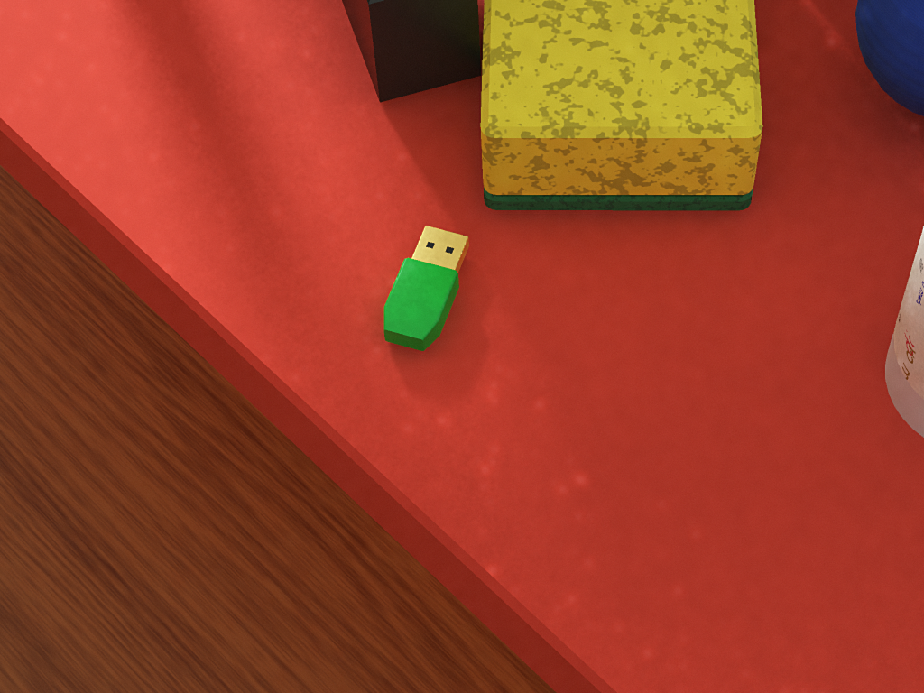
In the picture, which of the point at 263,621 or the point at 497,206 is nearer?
the point at 497,206

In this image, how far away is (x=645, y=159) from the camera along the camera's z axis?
1.612 ft

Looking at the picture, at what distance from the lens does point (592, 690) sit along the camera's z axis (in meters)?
0.448

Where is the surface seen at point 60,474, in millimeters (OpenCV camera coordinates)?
(-249, 79, 1195)

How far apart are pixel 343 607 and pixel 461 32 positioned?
670 millimetres

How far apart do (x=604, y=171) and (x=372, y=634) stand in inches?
26.60

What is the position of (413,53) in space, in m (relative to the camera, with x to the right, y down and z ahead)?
(-0.013, -0.079, 0.520)

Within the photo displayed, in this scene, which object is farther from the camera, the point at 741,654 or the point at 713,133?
the point at 713,133

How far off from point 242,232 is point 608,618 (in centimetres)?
14.6

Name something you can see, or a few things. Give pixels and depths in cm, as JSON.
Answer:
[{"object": "plug", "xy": [425, 290], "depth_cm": 49.1}]

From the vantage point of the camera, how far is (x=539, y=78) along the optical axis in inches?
19.39

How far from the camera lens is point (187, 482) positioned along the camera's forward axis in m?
1.188

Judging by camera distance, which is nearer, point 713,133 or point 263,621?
point 713,133

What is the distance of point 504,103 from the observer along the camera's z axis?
0.489 m

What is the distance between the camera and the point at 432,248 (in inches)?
19.69

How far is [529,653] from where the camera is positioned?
1.536 ft

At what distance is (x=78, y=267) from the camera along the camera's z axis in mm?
1275

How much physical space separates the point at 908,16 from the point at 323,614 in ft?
2.372
